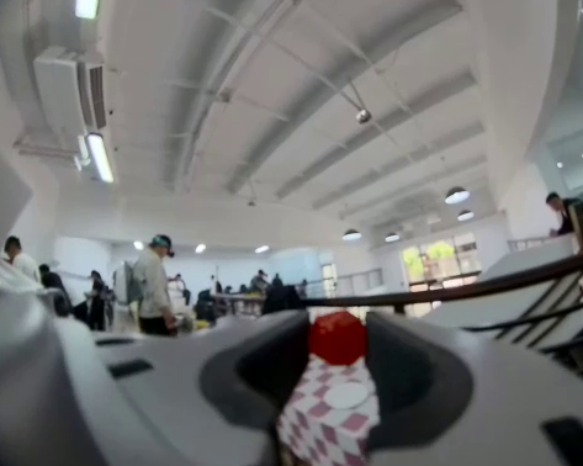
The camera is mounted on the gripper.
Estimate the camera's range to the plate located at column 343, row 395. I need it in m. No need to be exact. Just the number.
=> 0.53
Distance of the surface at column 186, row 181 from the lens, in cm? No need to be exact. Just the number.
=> 395
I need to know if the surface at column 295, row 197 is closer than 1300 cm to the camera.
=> yes
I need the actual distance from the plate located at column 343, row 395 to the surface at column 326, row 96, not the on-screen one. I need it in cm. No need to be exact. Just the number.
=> 309
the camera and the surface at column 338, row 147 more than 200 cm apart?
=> yes
